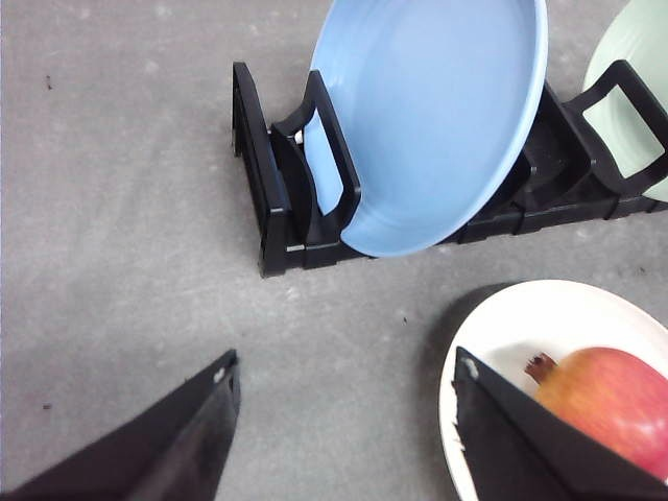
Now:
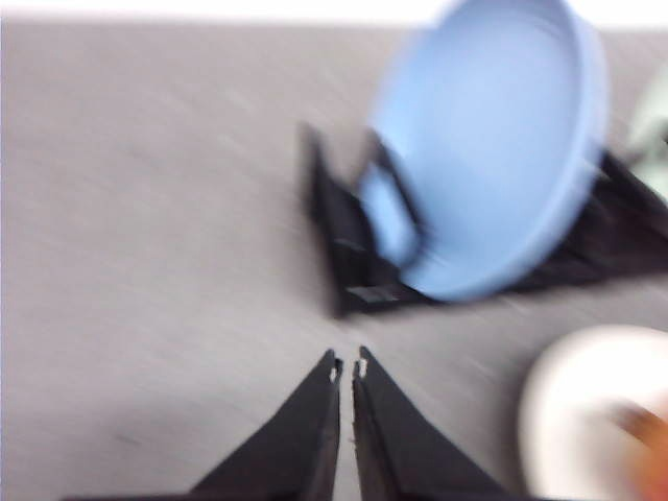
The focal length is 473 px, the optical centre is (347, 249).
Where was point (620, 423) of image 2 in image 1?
[534, 369]
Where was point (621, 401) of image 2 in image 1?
[537, 348]
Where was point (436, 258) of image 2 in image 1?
[375, 213]
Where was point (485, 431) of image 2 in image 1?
[410, 381]
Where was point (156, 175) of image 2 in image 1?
[72, 111]
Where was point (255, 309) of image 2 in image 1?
[186, 266]
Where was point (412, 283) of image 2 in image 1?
[350, 241]
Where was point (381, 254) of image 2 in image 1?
[317, 208]
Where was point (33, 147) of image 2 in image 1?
out of view
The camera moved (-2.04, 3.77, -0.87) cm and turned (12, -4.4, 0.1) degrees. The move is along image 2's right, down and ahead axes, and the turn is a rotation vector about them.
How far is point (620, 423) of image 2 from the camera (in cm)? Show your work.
Same point in image 1: (534, 369)
Lens distortion: small
Without the rotation = (534, 369) rotated by (-12, 4.4, -0.1) degrees = (596, 489)
Parallax in y = 489 - 423 = 66 px
Pixels from centre = 489 - 249 = 240 px
Depth = (focal length × move down - pixels from centre × move ahead) / parallax = (473 × 3.77 - 240 × (-0.87)) / 66 = (1783.21 - (-208.8)) / 66 = 1992.01 / 66 = 30.2 cm
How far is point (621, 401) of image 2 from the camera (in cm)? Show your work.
Same point in image 1: (537, 348)
Lens distortion: small
Without the rotation = (537, 348) rotated by (-12, 4.4, -0.1) degrees = (597, 463)
Parallax in y = 463 - 401 = 62 px
Pixels from centre = 463 - 249 = 214 px
Depth = (focal length × move down - pixels from centre × move ahead) / parallax = (473 × 3.77 - 214 × (-0.87)) / 62 = (1783.21 - (-186.18)) / 62 = 1969.39 / 62 = 31.8 cm
